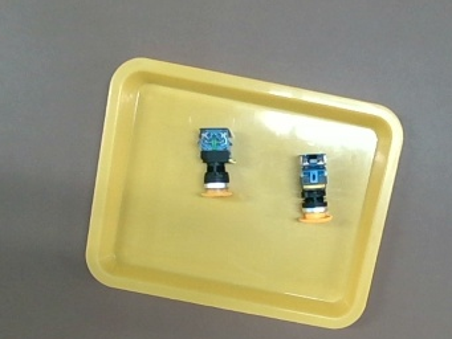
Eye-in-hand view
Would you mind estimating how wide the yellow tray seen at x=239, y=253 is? 33.2 cm.
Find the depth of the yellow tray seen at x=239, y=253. 62.4 cm.
